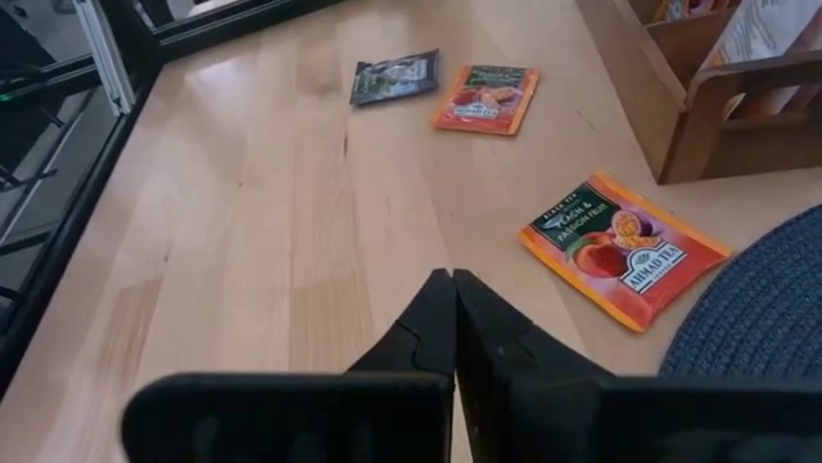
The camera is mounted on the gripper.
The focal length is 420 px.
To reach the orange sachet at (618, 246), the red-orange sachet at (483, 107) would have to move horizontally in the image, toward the right.
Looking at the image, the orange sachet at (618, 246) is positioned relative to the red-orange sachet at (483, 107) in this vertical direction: down.
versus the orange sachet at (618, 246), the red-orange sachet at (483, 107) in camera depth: farther
